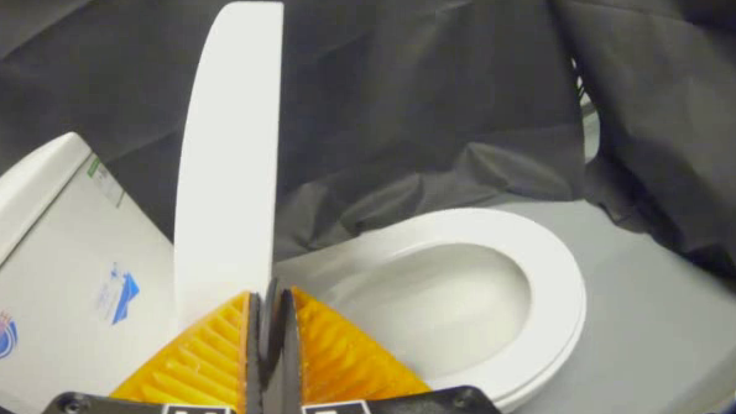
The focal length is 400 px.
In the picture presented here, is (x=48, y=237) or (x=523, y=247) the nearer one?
(x=48, y=237)

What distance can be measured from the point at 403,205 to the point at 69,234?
37.89 inches

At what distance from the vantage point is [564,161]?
1.12m

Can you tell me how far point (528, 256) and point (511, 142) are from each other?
774 mm

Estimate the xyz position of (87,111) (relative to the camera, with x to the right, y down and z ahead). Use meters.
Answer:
(-0.665, -0.243, 0.754)

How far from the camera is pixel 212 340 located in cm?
10.9

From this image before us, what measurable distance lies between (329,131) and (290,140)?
0.351 ft

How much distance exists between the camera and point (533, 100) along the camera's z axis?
3.389ft

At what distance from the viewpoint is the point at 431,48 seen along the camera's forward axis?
939 millimetres

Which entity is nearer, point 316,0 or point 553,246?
point 553,246

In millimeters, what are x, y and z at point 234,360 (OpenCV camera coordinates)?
(-35, 52, 103)

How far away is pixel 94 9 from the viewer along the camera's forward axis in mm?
604

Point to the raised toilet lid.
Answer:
[230,158]

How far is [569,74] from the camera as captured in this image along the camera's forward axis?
98.0 cm

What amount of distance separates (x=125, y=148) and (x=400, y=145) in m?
0.74

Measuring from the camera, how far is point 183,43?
748 millimetres

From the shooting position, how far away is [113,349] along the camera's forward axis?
1.081 ft

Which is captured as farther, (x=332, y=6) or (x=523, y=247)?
(x=332, y=6)
